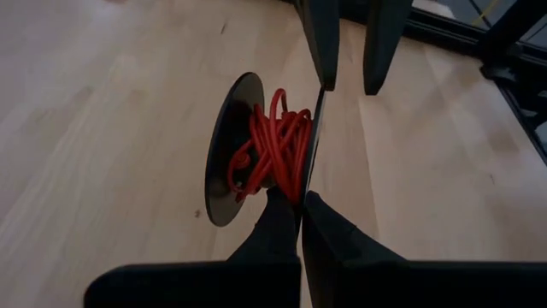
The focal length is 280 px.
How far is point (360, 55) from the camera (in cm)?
37.0
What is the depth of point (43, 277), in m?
0.155
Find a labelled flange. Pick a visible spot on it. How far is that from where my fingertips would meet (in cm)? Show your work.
Where the fingertips would meet: pixel (300, 204), depth ≈ 11.0 cm
Labelled flange: pixel (245, 94), depth ≈ 11.4 cm
Ahead = object depth − fingertip depth = 11.4 − 11.0 = 0.4 cm
Right of the fingertips ≈ -2.2 cm
Down from the fingertips ≈ -4.4 cm
Straight-line distance = √(ahead² + right² + down²) = √(0.4² + (-2.2)² + (-4.4)²) = 4.9 cm
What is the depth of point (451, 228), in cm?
24.4
